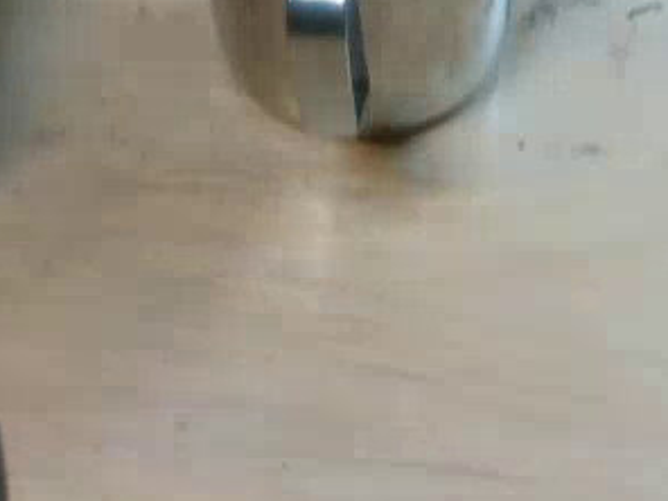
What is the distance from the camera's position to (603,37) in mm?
367

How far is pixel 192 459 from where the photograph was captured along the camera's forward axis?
0.994ft

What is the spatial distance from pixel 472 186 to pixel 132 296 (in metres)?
0.088

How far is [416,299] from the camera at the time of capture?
32.3 centimetres

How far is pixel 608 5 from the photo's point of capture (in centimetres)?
37.3

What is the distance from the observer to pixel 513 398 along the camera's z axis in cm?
30.7

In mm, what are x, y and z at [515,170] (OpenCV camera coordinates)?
(45, -20, 343)

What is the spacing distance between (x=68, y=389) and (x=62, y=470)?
0.066 ft

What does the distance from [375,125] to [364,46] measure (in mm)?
33

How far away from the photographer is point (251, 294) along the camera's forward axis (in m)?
0.326

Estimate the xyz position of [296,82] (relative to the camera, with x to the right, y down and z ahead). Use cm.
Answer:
(-0.8, -3.6, 29.4)

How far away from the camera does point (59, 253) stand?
1.102 ft

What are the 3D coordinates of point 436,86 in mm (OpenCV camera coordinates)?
(25, -41, 341)

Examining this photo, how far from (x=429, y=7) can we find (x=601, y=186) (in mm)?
63

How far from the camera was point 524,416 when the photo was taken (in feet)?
0.997

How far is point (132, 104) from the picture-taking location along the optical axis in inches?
14.24

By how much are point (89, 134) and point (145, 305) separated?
5.6 centimetres

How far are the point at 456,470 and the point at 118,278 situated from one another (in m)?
0.094
